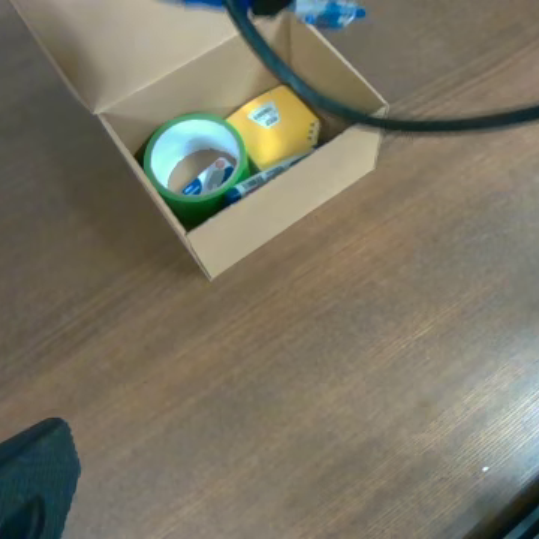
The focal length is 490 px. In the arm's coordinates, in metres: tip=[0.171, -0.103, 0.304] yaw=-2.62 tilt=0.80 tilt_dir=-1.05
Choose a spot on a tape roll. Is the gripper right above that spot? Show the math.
Tape roll: pixel (192, 134)
Spot straight below the gripper: (314, 444)
Error right in the image ~ -0.118 m
Error up in the image ~ 0.272 m
Image right, in the arm's axes = (cos(yaw), sin(yaw)) = (cos(-2.62), sin(-2.62)) = (-0.867, -0.498)
Image up, in the arm's axes = (-sin(yaw), cos(yaw)) = (0.498, -0.867)
Move = error right * image right + error up * image up = -0.118 * (-0.867, -0.498) + 0.272 * (0.498, -0.867) = (0.238, -0.177) m
Target = tip + move = (0.171, -0.103) + (0.238, -0.177) = (0.409, -0.280) m
Distance to move = sqrt(0.238**2 + (-0.177)**2) = 0.297 m
Lined up (within 0.02 m)? 0.297 >= 0.02, so no
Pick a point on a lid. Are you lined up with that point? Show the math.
Lid: pixel (116, 42)
Spot straight below the gripper: (314, 444)
Error right in the image ~ -0.164 m
Error up in the image ~ 0.303 m
Image right, in the arm's axes = (cos(yaw), sin(yaw)) = (cos(-2.62), sin(-2.62)) = (-0.867, -0.498)
Image up, in the arm's axes = (-sin(yaw), cos(yaw)) = (0.498, -0.867)
Move = error right * image right + error up * image up = -0.164 * (-0.867, -0.498) + 0.303 * (0.498, -0.867) = (0.293, -0.181) m
Target = tip + move = (0.171, -0.103) + (0.293, -0.181) = (0.464, -0.284) m
Distance to move = sqrt(0.293**2 + (-0.181)**2) = 0.344 m
Lined up (within 0.02 m)? 0.344 >= 0.02, so no
